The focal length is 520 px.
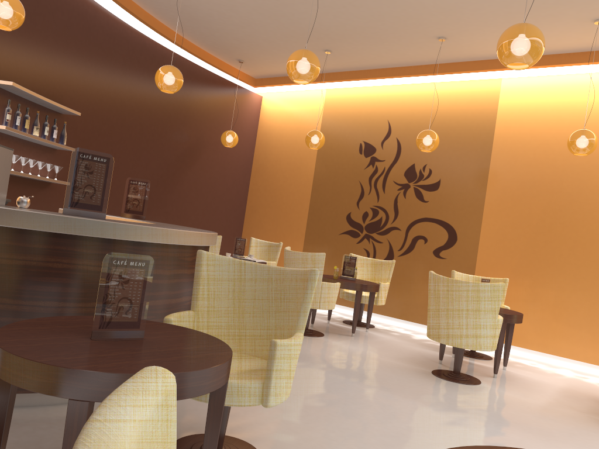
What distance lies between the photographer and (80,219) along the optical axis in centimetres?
294

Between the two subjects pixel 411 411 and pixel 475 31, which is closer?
pixel 411 411

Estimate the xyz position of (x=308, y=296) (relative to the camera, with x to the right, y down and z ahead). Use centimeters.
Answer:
(5, 38, 275)

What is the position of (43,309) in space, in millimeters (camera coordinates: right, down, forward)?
(-1434, 477, 2908)

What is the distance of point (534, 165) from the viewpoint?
23.6 ft

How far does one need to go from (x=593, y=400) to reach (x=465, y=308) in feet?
5.35

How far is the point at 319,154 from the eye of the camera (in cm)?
937

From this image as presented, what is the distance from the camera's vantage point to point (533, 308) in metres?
7.02

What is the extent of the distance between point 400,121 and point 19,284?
22.2 feet

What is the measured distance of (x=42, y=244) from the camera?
9.47ft

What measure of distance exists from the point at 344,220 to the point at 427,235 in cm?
153

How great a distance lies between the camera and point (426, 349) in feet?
21.1

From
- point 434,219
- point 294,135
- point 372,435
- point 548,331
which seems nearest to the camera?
point 372,435

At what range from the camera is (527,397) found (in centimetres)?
479

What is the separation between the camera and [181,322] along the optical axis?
2.78m

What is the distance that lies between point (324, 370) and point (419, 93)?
5.27 metres

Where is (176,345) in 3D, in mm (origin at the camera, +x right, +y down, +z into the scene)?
(-487, 480, 2053)

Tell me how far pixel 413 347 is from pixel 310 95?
17.0 feet

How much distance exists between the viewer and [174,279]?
357 cm

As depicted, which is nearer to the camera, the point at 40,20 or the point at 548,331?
the point at 40,20

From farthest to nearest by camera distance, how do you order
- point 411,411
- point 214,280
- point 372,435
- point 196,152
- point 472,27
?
1. point 196,152
2. point 472,27
3. point 411,411
4. point 372,435
5. point 214,280

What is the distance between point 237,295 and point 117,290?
42.3 inches

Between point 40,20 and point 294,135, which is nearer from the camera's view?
point 40,20
